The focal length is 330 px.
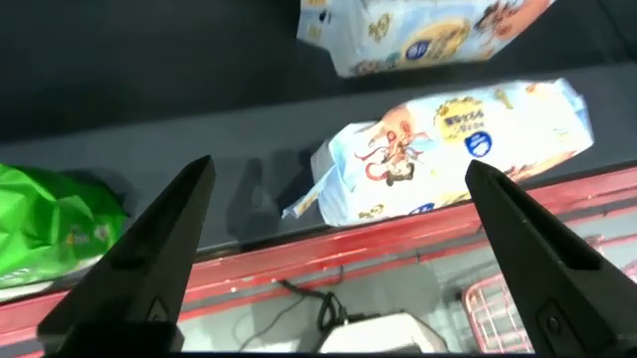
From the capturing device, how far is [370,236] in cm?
32.2

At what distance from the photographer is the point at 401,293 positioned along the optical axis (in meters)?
1.22

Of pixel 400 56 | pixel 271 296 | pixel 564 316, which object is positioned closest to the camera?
pixel 564 316

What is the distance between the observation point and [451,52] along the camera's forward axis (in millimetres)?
348

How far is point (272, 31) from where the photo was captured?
1.211 feet

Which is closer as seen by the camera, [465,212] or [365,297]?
[465,212]

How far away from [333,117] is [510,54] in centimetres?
24.3

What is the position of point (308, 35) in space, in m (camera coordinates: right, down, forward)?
(-0.010, -0.161, 0.355)

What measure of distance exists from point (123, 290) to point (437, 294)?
1332 mm

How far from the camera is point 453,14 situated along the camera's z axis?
0.29 metres

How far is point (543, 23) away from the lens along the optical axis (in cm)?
43.1

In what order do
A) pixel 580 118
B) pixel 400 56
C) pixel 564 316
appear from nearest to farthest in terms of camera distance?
pixel 564 316 < pixel 580 118 < pixel 400 56

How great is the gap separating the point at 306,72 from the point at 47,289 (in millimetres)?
301

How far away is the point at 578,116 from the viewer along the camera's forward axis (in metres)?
0.26

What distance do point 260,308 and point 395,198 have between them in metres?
1.01

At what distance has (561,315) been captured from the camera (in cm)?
7.7

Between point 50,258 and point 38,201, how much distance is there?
1.30 inches

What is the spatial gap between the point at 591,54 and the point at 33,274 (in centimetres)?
61.7

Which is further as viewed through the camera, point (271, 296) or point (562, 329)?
point (271, 296)

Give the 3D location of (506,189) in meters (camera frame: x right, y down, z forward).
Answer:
(0.061, 0.002, 0.105)

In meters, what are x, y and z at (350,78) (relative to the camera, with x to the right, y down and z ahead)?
(0.037, -0.117, 0.362)

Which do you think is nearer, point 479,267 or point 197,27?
point 197,27

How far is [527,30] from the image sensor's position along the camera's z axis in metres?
0.42
